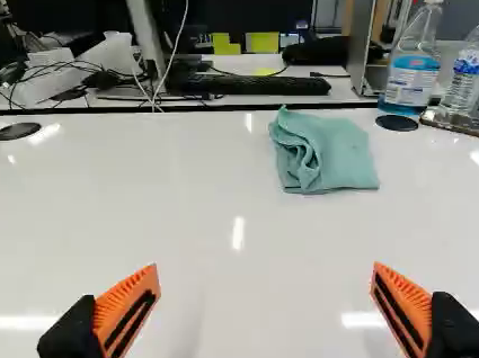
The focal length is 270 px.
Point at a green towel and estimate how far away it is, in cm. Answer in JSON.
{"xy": [321, 151], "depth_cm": 44.2}
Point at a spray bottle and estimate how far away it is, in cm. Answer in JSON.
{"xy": [414, 42], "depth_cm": 56.5}
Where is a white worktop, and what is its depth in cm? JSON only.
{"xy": [173, 236], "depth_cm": 32.7}
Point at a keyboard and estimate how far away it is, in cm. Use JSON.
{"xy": [234, 83], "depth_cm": 71.8}
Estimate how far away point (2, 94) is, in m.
0.66
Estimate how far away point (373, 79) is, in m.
0.77
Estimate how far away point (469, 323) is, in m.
0.11
